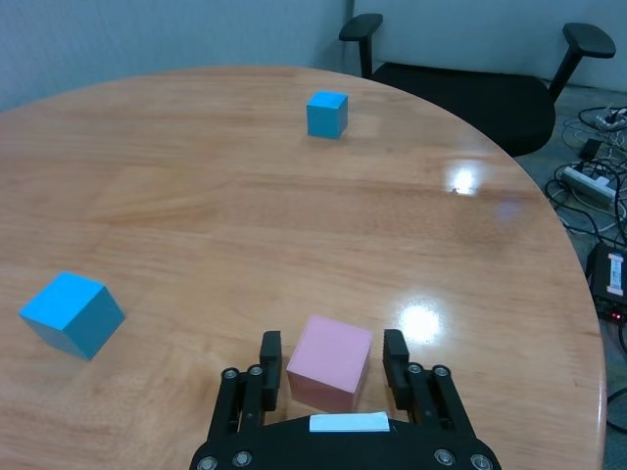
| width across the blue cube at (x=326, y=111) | 3.7 cm. |
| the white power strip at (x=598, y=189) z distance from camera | 136.4 cm. |
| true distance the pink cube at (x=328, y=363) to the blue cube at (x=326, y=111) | 24.0 cm. |
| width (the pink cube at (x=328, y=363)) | 3.0 cm. |
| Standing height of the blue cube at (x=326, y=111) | 3.1 cm. |
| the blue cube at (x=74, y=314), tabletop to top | 3.1 cm. |
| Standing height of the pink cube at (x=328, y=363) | 3.3 cm. |
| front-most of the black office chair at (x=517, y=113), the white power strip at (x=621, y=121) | The black office chair. |
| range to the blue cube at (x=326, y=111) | 33.5 cm. |
